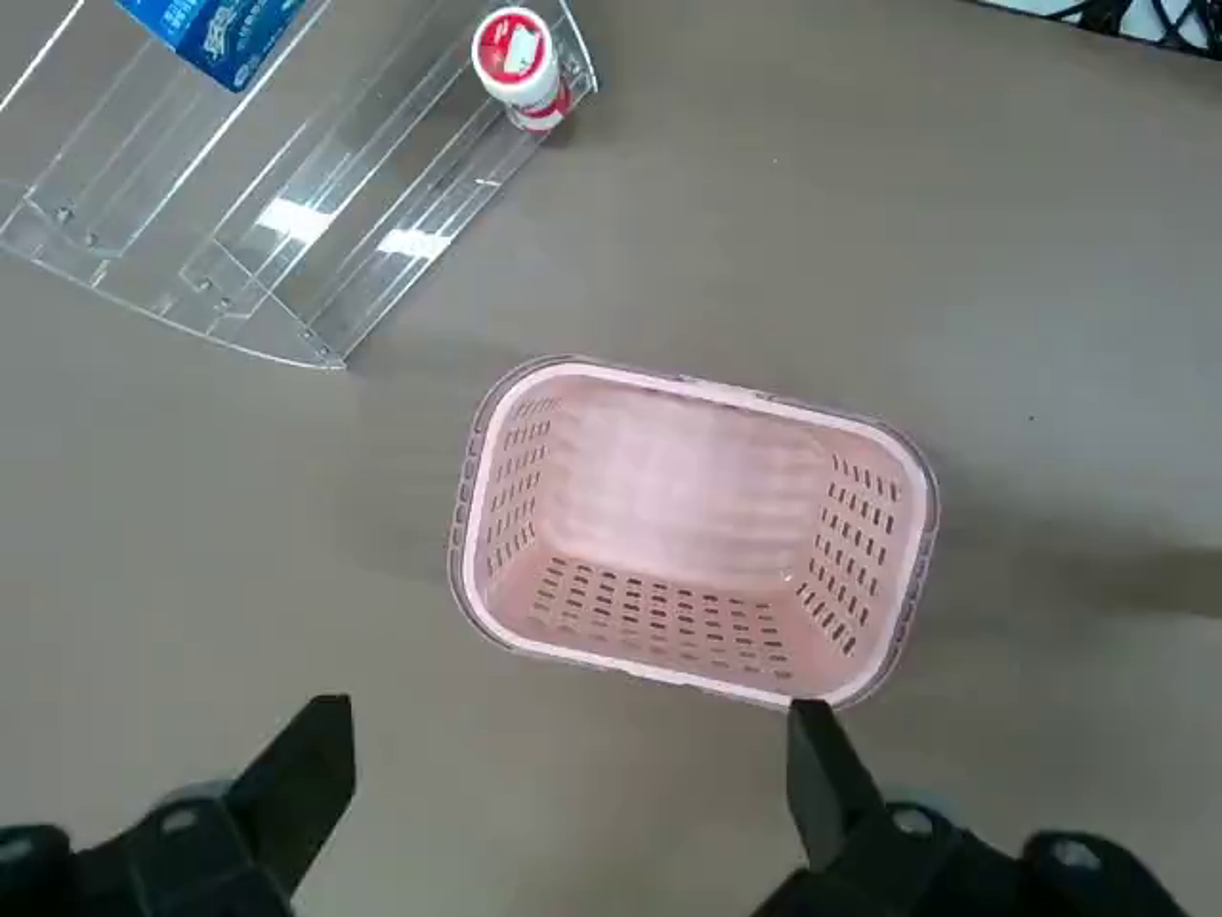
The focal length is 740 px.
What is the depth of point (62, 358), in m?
0.65
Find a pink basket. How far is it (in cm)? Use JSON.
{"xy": [722, 539], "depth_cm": 64.6}
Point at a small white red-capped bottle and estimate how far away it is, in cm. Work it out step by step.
Location: (516, 58)
Opposite edges: (485, 89), (556, 53)
Size in the image = √((556 - 485)² + (89 - 53)²) = 80 px
Actual size ≈ 5.2 cm
Distance from the camera = focal length × actual size / size in the image = 740 × 5.2 / 80 = 48.1 cm
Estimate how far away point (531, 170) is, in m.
0.61
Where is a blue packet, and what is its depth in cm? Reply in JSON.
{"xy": [222, 37], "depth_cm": 38.0}
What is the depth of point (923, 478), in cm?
45.7
